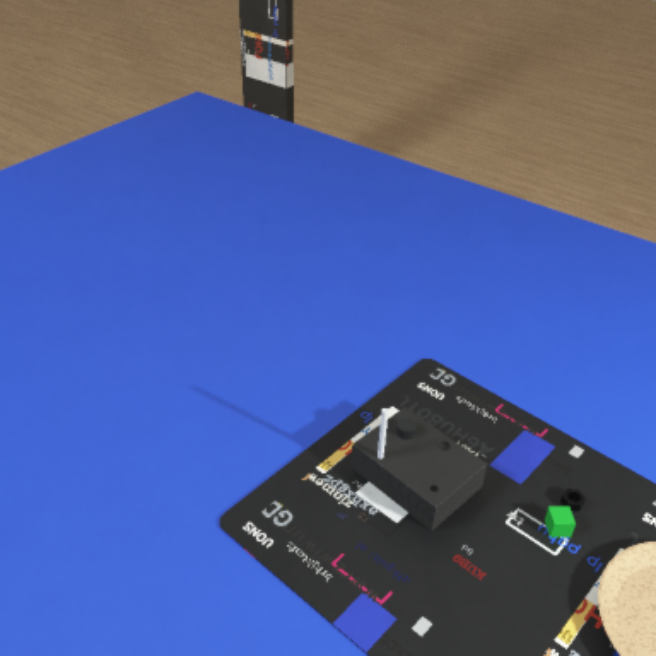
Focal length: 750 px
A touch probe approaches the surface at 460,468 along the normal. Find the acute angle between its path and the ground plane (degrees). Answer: 90
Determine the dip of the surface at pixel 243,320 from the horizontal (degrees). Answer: 0
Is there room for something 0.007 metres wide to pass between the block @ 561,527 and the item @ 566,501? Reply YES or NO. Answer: YES
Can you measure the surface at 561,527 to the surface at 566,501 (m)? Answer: 0.039
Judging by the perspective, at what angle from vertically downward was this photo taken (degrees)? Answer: 52
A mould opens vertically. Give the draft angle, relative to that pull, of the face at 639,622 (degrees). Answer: 90
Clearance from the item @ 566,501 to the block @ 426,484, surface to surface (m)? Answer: 0.075
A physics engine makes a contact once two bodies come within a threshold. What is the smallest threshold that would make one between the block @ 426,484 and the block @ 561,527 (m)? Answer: 0.066
